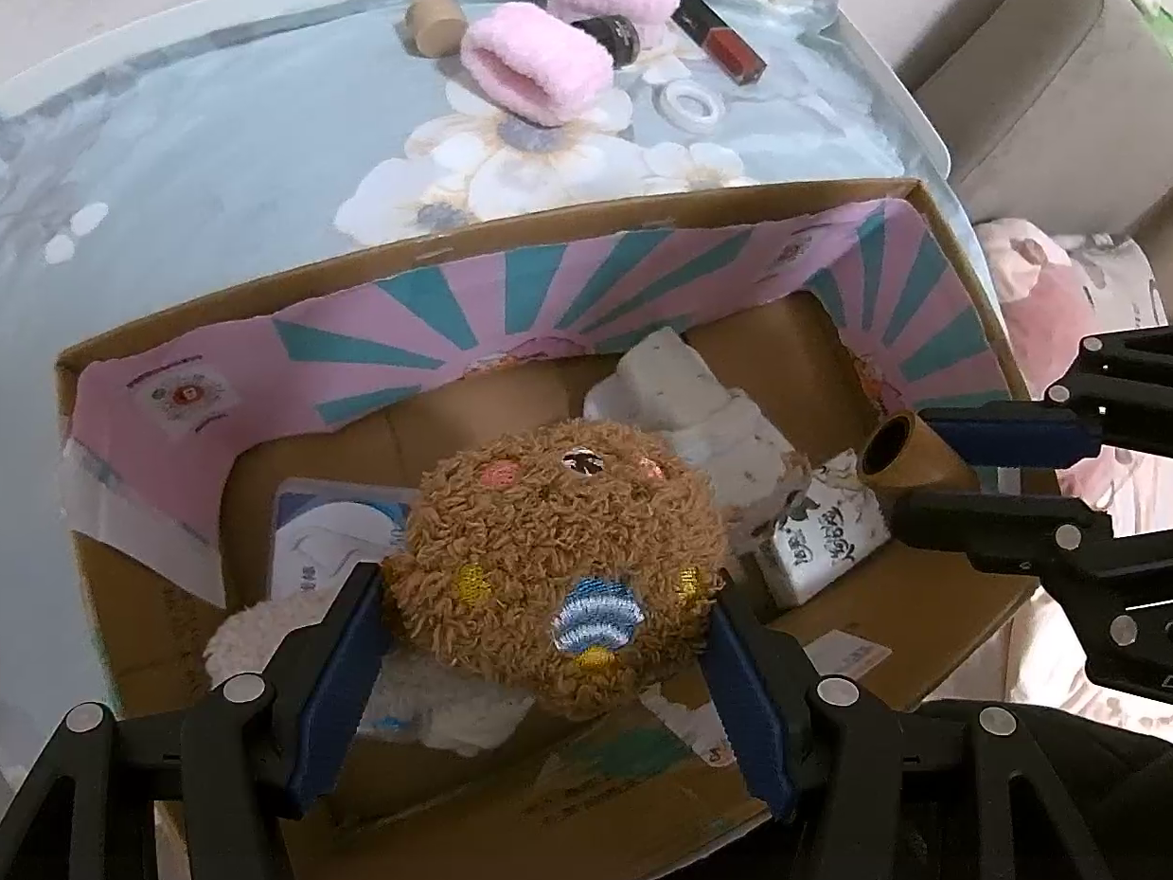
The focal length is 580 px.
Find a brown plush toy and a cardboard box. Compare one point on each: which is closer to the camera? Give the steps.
Brown plush toy: at (560, 541), depth ≈ 10.5 cm
Cardboard box: at (636, 219), depth ≈ 16.5 cm
Depths: 10.5 < 16.5
Closer: brown plush toy
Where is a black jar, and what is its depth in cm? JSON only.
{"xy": [613, 34], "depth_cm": 27.5}
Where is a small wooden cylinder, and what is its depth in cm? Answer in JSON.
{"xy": [435, 20], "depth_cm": 25.1}
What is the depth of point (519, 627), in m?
0.103
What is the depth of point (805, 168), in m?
0.311
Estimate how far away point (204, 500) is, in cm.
19.5
